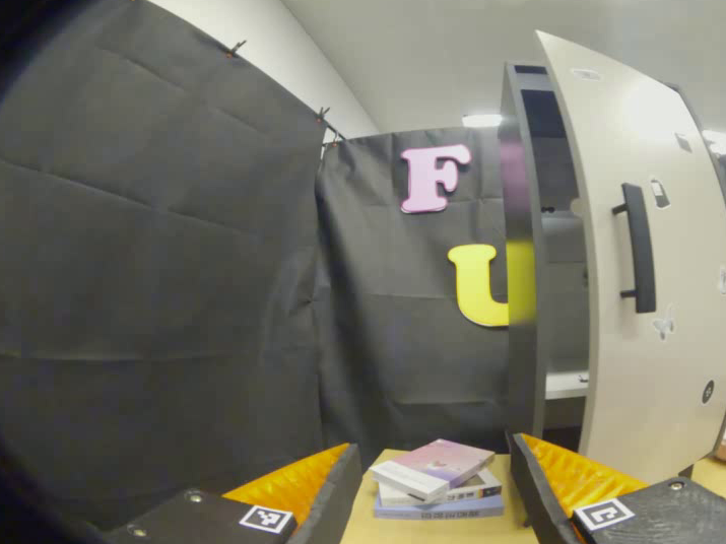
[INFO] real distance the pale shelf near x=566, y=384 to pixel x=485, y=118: 319 cm
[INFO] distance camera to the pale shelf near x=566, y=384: 39 cm
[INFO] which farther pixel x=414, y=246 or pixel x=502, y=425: pixel x=414, y=246
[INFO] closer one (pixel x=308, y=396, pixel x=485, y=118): pixel x=308, y=396
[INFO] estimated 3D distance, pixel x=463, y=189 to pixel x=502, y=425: 99 cm
